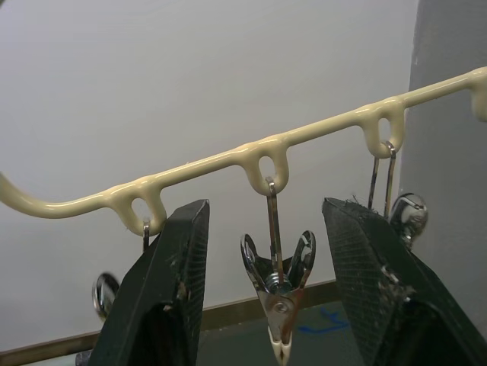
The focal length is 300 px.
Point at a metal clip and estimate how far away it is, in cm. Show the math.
Position in the image: (278, 280)
Opposite edges: (244, 263), (306, 279)
Size in the image = sqrt((306 - 244)^2 + (279 - 263)^2) = 64 px
Physical size ≈ 2.5 cm
Depth = focal length * physical size / size in the image = 300 * 2.5 / 64 = 11.7 cm
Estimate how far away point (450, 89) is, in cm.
11.3
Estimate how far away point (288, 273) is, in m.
0.114
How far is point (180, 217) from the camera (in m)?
0.083
